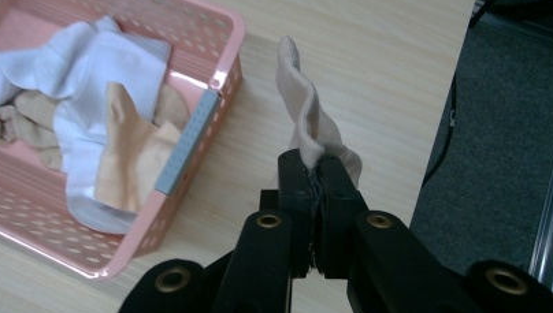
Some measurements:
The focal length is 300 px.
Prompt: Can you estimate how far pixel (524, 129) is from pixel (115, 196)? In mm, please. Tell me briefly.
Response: Around 1157 mm, point to point.

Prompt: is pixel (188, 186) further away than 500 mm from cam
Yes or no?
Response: no

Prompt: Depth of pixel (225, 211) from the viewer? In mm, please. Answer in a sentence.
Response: I'd say 276 mm.

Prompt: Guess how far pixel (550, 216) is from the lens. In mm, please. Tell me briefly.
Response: 876 mm, roughly.

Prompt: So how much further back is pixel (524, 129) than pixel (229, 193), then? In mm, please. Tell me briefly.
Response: Around 652 mm deeper.

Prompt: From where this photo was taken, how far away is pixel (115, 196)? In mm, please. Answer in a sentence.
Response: Its depth is about 247 mm.

